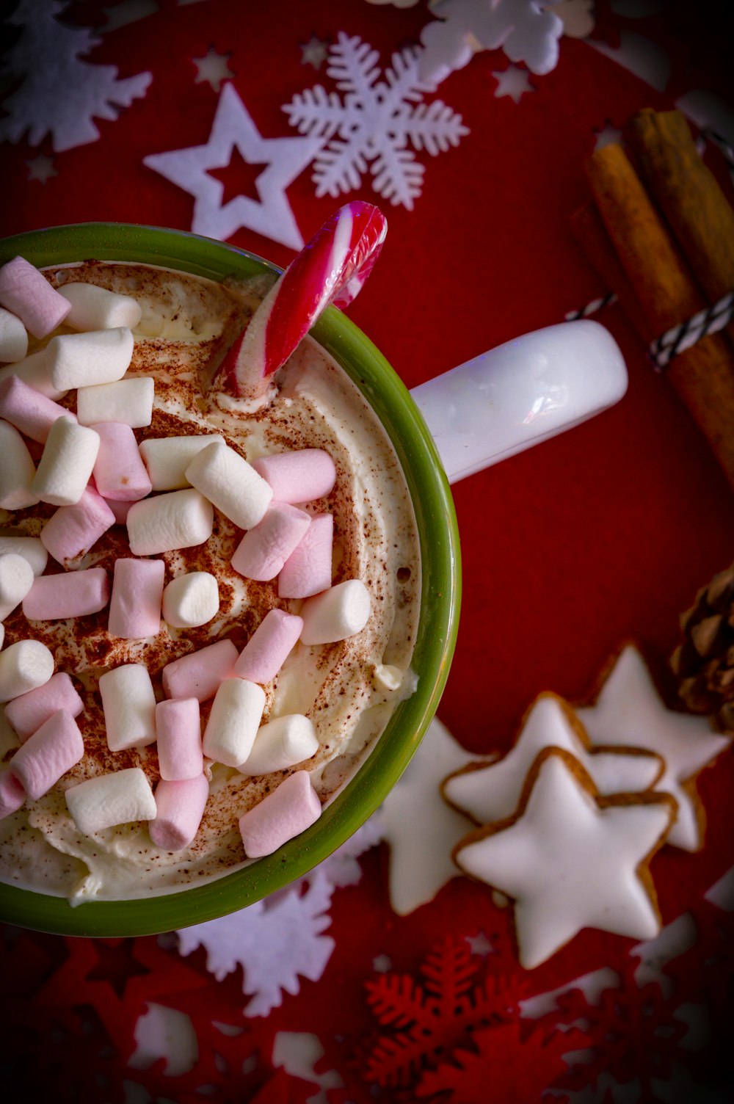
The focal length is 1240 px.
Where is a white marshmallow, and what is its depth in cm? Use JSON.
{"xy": [128, 707], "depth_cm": 25.6}
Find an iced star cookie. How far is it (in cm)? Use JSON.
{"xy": [571, 858], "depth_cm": 33.2}
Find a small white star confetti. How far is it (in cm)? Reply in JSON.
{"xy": [220, 157], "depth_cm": 34.3}
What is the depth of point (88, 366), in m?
0.26
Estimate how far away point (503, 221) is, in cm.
34.7
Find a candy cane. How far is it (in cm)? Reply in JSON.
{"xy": [306, 295], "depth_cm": 25.4}
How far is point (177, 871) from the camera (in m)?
0.27
